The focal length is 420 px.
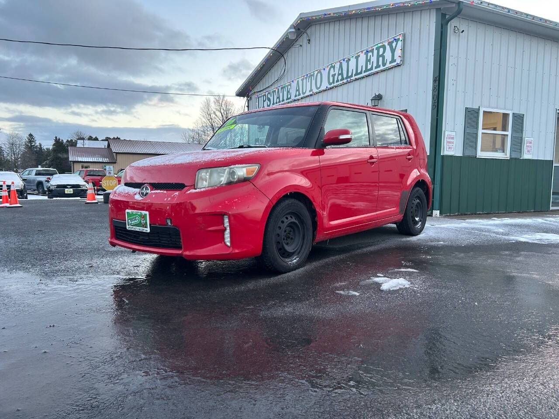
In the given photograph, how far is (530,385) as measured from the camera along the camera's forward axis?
2061 mm

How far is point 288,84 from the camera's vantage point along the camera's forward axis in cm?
1547

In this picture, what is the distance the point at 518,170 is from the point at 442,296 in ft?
27.9

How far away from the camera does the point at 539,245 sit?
6.00 metres

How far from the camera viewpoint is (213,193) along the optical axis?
3.60m

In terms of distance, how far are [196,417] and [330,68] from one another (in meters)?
12.3

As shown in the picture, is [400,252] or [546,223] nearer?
[400,252]

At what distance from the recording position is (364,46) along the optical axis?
446 inches

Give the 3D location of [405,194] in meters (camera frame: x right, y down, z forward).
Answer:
(1.76, -0.22, 5.87)

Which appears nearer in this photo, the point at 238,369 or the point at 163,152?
the point at 238,369

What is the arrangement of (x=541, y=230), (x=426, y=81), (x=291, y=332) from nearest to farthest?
(x=291, y=332), (x=541, y=230), (x=426, y=81)

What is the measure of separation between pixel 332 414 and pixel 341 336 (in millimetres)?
861

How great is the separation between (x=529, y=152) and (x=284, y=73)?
351 inches

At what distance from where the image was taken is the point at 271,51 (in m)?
16.1

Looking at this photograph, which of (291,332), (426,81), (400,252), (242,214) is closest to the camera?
(291,332)

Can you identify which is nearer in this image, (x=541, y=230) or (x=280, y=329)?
(x=280, y=329)

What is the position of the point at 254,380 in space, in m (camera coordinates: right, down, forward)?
(-0.12, 0.86, 2.11)

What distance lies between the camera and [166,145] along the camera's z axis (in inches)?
2518

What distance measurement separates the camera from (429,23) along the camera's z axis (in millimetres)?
9195

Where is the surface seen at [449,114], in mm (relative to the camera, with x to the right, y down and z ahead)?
(3719, -2092, 9195)

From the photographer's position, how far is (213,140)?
530cm

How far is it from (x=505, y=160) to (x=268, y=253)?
28.1 ft

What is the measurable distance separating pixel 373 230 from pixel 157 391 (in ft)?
17.9
